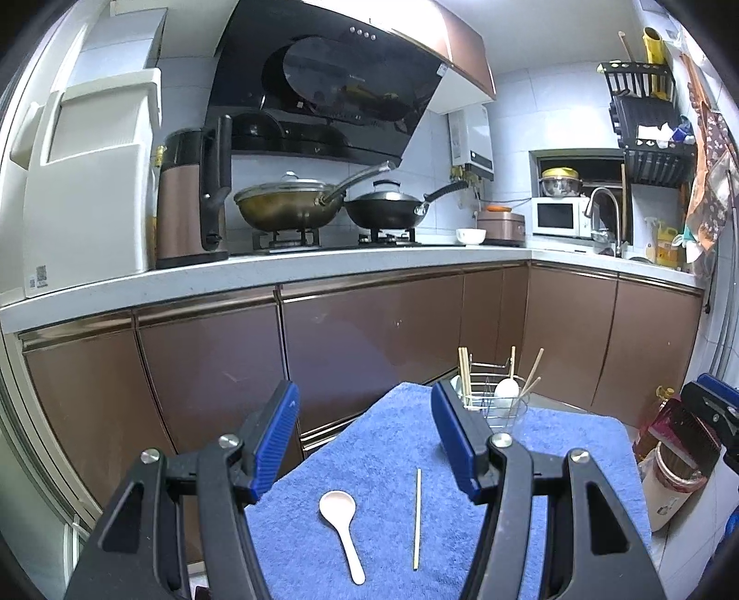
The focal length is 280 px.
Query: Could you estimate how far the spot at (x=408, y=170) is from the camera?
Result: about 137.0 centimetres
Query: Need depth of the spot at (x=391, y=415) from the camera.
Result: about 58.8 centimetres
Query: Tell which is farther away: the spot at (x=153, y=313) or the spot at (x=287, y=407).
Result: the spot at (x=153, y=313)
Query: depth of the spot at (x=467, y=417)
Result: about 9.1 centimetres
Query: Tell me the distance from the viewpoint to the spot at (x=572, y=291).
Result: about 102.2 centimetres
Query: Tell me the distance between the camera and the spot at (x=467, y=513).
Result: about 31.6 centimetres
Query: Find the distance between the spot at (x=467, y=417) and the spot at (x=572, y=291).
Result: about 129.3 centimetres
